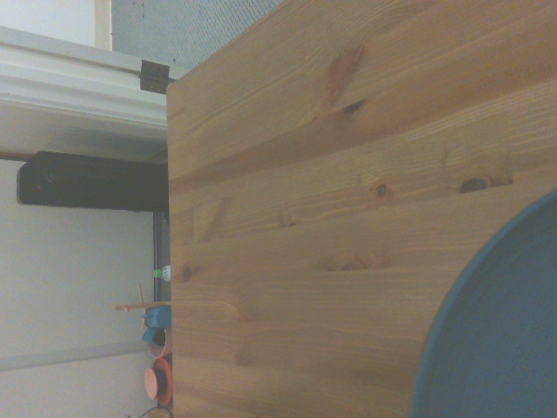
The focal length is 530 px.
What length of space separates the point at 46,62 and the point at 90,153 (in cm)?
53.7

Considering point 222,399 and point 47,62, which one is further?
point 47,62

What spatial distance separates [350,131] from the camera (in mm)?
452

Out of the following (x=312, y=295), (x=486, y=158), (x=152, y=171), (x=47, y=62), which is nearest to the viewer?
(x=486, y=158)

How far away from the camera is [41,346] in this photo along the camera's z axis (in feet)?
6.56

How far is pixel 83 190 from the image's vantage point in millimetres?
1832

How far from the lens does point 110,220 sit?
2.26 m

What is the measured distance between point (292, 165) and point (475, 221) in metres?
0.20

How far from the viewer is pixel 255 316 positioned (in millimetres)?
551

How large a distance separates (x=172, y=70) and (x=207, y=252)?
1448mm

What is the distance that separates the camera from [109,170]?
1897mm

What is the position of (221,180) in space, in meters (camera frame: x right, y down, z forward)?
(-0.064, -0.040, 0.614)

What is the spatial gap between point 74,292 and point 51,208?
34.4cm

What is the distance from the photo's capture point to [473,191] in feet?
1.17

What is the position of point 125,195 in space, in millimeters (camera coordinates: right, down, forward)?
(-552, -73, 1943)

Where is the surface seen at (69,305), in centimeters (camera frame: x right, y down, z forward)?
(-81.3, 35.5, 208.8)

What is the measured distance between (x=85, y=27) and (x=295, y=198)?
282.7 centimetres

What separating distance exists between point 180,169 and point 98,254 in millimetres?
1634

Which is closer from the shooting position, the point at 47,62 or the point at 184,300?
the point at 184,300

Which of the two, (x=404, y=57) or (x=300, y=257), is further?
(x=300, y=257)

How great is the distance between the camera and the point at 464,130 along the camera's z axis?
365mm

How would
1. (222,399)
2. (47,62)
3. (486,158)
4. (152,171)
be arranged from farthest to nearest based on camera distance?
(152,171), (47,62), (222,399), (486,158)

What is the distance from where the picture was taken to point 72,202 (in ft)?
6.10
